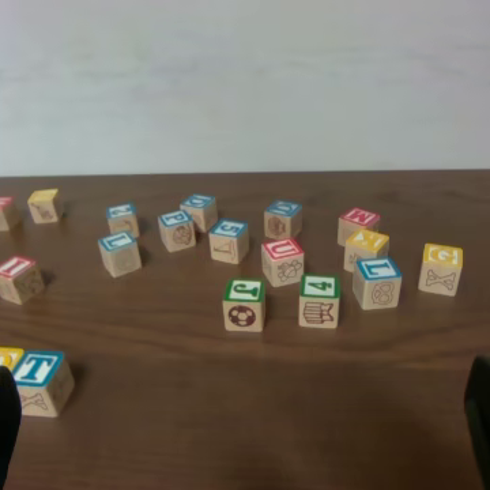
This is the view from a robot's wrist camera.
Question: How far is the cube at (244, 304) beyond where the jaws currently end, along the gripper axis? Report lengths in inches. Tell me briefly.
Answer: 8 in from the fingertips.

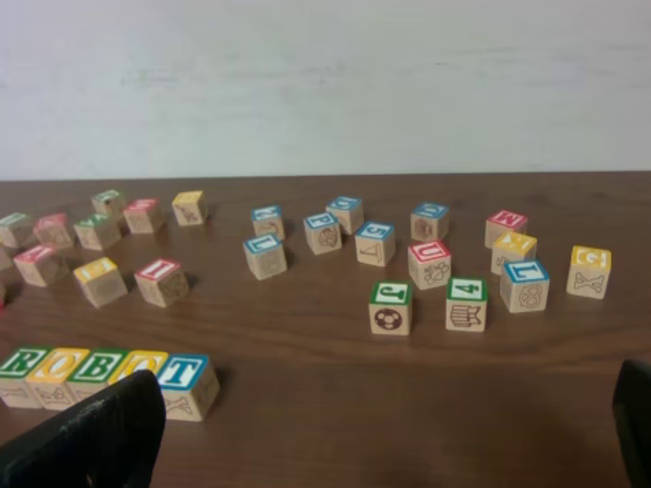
Question: How far is the cube at (390, 294) beyond where the jaws currently end, along the gripper axis? Report lengths in inches. Tell me briefly.
Answer: 9 in from the fingertips.

